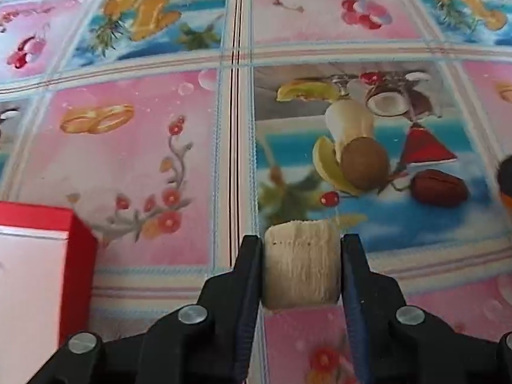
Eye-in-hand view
[request] Using clock directions with 12 straight ahead, is the kiwi nearer 3 o'clock or 9 o'clock for someone behind the camera facing the same way?
[reply] 3 o'clock.
[request] If an object sitting exactly at the photo's centre swapped places with the red date, which way would the red date move, right or left?
[reply] Left.
[request] If the left half of the photo were blacked out, could you still see the kiwi?
[reply] Yes.
[request] If the left and right halves of the photo were swapped, would the red date end up in the right half?
[reply] No.
